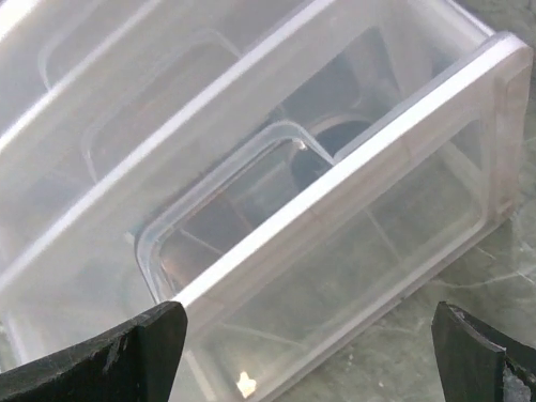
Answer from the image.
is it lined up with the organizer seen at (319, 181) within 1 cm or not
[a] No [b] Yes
a
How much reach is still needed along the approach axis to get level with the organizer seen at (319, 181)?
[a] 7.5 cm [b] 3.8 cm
b
